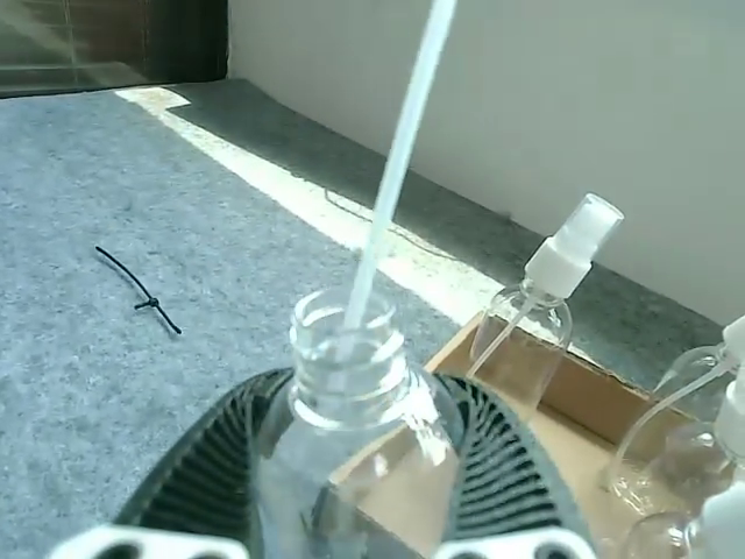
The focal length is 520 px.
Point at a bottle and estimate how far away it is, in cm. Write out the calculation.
Location: (361, 433)
Edge pixels: (264, 419), (459, 443)
Apparent span = √((459 − 264)² + (443 − 419)²) = 196 px
Actual span ≈ 3.9 cm
Depth = focal length × actual span ÷ apparent span = 520 × 3.9 ÷ 196 = 10.3 cm
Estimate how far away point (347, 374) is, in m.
0.098
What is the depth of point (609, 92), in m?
0.423
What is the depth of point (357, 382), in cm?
9.9
